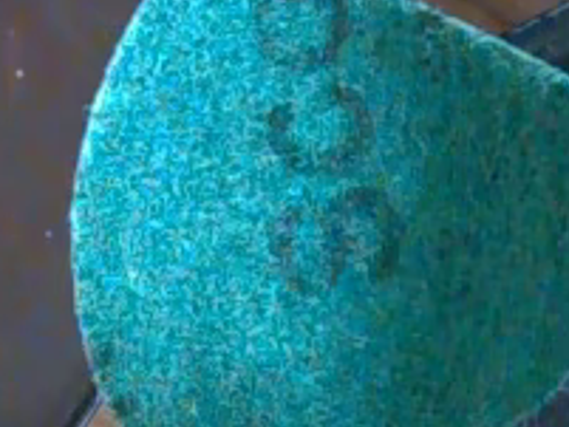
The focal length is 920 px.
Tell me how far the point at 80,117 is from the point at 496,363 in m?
0.142

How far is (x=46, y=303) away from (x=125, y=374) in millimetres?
120

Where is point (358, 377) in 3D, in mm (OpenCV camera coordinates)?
(6, 14, 79)

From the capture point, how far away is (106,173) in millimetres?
84

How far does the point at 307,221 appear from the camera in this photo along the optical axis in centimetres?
8.1

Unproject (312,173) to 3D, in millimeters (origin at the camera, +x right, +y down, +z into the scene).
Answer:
(3, -3, 81)

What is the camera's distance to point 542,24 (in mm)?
187

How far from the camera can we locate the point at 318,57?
83mm

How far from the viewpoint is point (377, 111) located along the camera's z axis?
0.082 m

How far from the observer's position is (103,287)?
0.270 ft

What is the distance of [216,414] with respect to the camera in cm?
7.9

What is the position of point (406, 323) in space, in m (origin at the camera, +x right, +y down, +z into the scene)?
(0.011, 0.010, 0.079)

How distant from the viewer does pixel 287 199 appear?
3.19 inches

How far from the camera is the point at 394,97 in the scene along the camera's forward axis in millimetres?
82

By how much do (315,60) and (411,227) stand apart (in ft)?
0.057

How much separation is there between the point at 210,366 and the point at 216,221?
0.013 meters
